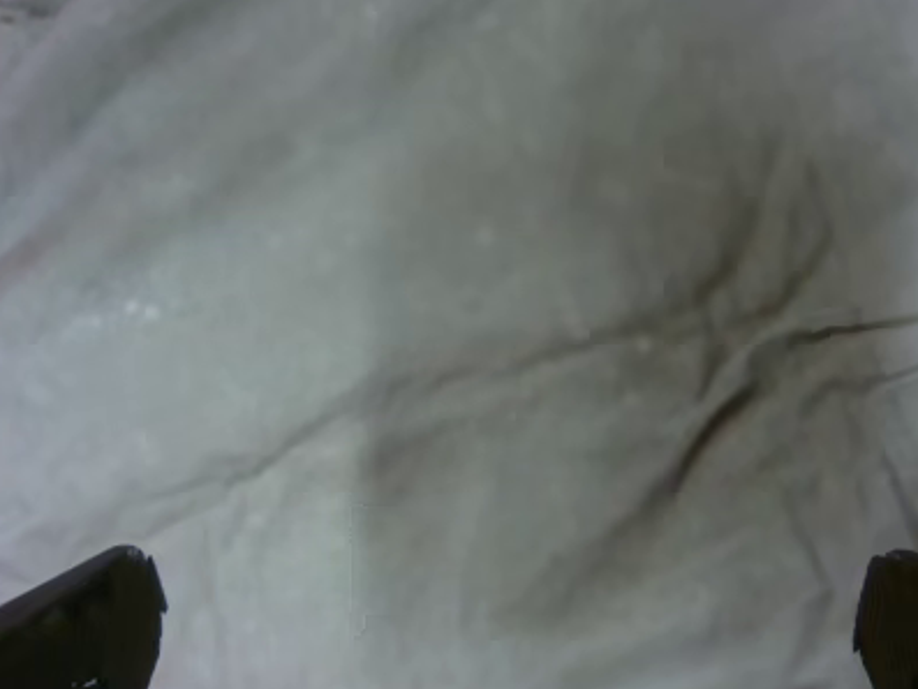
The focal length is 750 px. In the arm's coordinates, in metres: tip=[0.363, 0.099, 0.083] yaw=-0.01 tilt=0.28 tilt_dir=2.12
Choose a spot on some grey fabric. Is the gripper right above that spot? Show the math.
Grey fabric: pixel (532, 294)
Where the gripper would land: (568, 386)
Error right in the picture ≈ -0.009 m
Error up in the picture ≈ 0.023 m
Picture right, in the arm's axes = (cos(yaw), sin(yaw)) = (cos(-0.01), sin(-0.01)) = (1.000, -0.010)
Picture up, in the arm's axes = (-sin(yaw), cos(yaw)) = (0.010, 1.000)
Move = error right × picture right + error up × picture up = -0.009 × (1.000, -0.010) + 0.023 × (0.010, 1.000) = (-0.009, 0.023) m
Target = tip + move = (0.363, 0.099) + (-0.009, 0.023) = (0.354, 0.122) m
Length of the move = √((-0.009)² + 0.023²) = 0.025 m
Lined up (within 0.02 m)? 0.025 ≥ 0.02, so no
